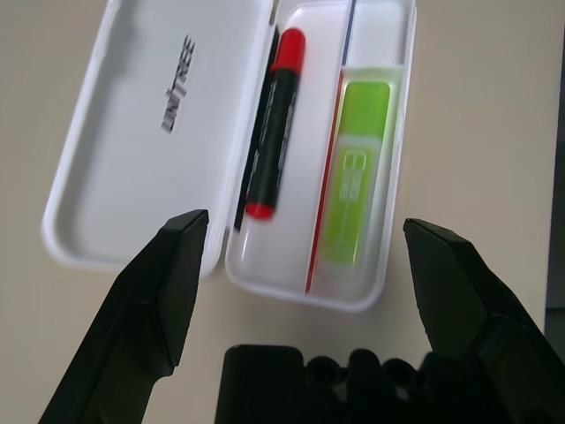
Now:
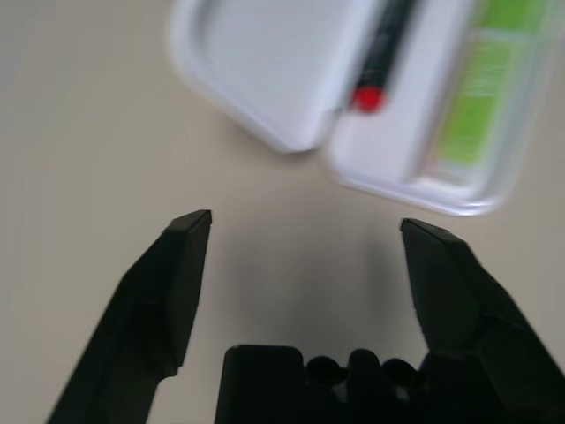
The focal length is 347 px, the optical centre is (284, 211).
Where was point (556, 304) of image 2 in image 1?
hidden
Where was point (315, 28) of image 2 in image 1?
[195, 161]
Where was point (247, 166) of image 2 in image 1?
hidden
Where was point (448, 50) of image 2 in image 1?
[321, 155]
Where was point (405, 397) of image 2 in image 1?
on the gripper
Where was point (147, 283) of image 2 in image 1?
on the gripper
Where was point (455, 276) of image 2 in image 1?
on the gripper
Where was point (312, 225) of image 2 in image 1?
[226, 335]
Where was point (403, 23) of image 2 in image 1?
[277, 136]
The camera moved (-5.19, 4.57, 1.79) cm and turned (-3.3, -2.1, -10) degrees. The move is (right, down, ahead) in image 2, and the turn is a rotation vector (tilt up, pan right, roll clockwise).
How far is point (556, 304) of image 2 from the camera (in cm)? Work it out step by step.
Match in image 1: hidden, so can't triangulate
Estimated depth: about 14.8 cm
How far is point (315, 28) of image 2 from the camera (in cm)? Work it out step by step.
Match in image 1: (195, 161)
Lens distortion: small
Corrected for the turn = (195, 161) rotated by (3.3, 2.1, 10) degrees = (219, 127)
Parallax in y = 127 - 28 = 99 px
Pixels from centre = 127 - 211 = -84 px
Depth = (focal length * move down - pixels from centre * move ahead) / parallax = (347 * 4.57 - (-84) * 1.79) / 99 = (1585.79 - (-150.36)) / 99 = 1736.15 / 99 = 17.5 cm
